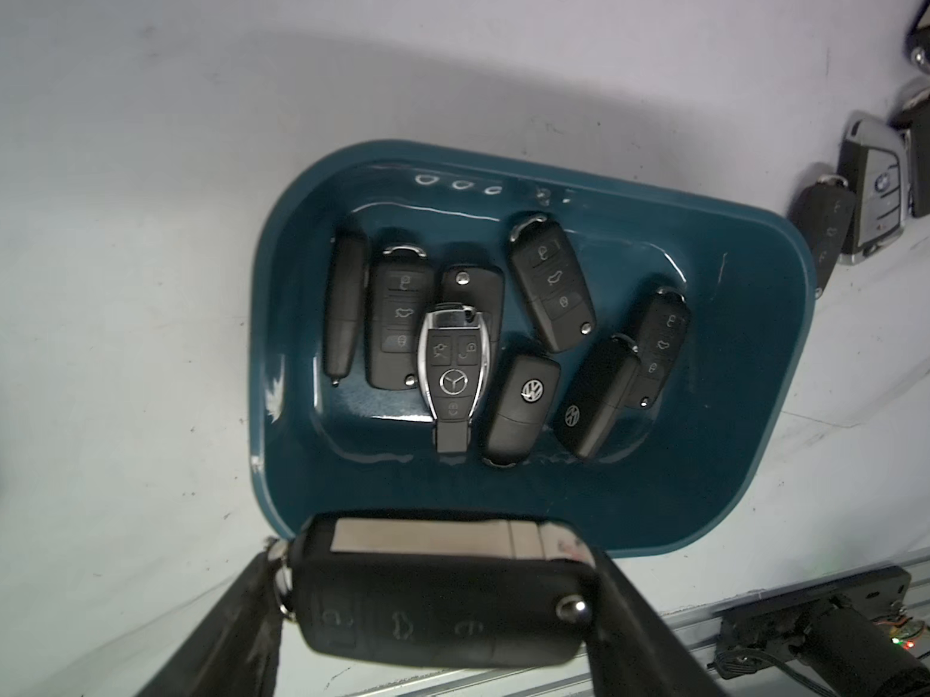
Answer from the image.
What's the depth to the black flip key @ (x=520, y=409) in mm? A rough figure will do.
219 millimeters
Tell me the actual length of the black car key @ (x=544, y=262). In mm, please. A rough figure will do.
67 millimeters
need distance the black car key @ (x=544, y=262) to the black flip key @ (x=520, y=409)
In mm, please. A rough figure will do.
74 millimeters
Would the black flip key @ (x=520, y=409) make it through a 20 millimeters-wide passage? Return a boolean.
false
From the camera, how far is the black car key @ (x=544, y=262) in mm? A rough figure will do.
196 millimeters
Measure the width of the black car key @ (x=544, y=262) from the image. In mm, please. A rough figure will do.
32 millimeters
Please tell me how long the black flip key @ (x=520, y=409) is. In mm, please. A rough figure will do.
63 millimeters
